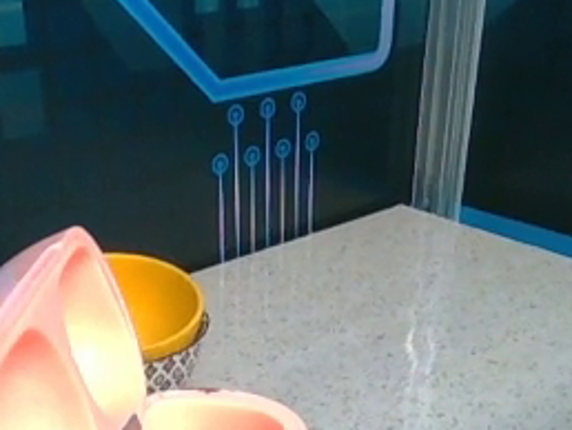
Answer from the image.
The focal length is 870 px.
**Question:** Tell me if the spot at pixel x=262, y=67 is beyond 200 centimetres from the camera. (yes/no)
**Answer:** No.

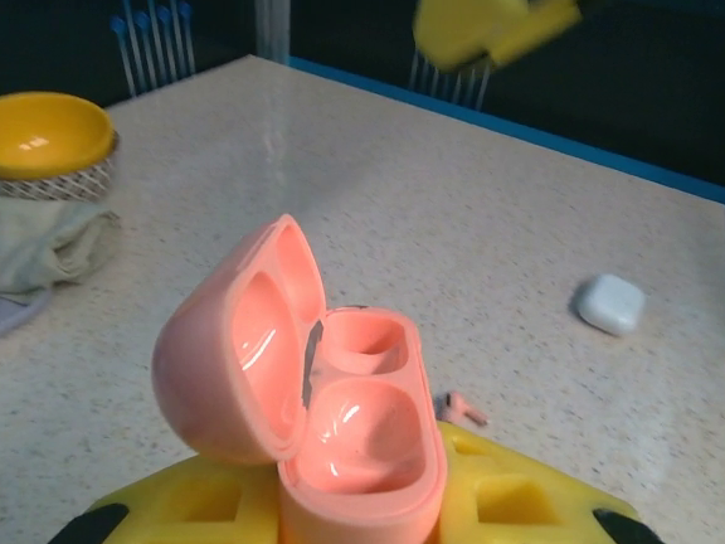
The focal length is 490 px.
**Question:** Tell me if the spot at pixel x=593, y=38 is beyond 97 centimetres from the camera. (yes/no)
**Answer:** No.

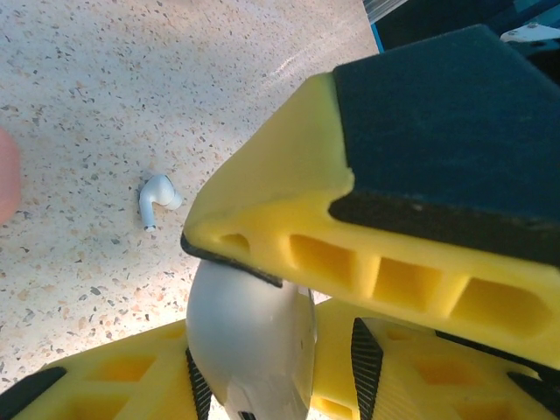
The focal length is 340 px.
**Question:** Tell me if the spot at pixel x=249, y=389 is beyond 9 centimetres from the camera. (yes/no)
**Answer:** No.

